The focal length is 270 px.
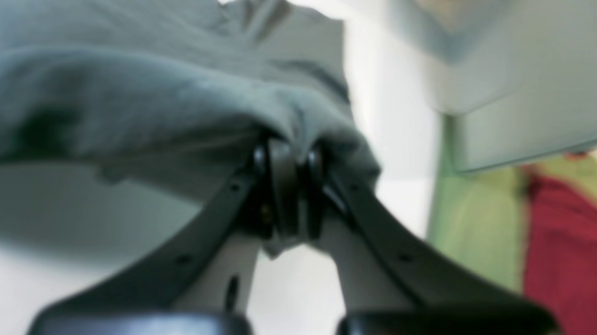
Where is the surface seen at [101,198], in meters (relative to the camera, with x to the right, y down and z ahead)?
(-0.174, 0.027, 0.238)

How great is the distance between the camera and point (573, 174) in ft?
1.911

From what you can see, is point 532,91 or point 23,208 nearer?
point 23,208

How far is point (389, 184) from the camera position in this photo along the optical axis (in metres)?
0.371

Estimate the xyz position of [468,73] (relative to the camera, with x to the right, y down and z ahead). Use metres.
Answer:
(0.294, -0.163, 0.469)

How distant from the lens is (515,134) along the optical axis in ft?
1.216

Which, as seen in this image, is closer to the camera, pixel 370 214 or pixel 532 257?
pixel 370 214

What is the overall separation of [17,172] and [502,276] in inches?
23.56

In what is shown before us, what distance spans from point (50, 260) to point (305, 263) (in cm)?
22.5

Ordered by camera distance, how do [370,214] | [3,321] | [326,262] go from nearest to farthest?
[370,214], [3,321], [326,262]

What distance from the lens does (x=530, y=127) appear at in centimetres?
35.6

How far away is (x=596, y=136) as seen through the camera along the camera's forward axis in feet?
0.950

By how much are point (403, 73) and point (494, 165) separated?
19.2 centimetres

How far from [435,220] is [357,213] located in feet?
1.201

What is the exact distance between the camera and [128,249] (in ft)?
0.781

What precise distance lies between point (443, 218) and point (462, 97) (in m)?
0.222

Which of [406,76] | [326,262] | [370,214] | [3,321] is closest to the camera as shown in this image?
[370,214]

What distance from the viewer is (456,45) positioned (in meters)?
0.512

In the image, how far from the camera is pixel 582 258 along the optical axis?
0.515m

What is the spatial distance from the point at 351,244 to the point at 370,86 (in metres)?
0.368

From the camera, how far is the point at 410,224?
368 mm

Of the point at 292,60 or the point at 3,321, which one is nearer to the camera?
the point at 3,321

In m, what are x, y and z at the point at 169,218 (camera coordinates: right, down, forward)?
(-0.121, 0.048, 0.255)
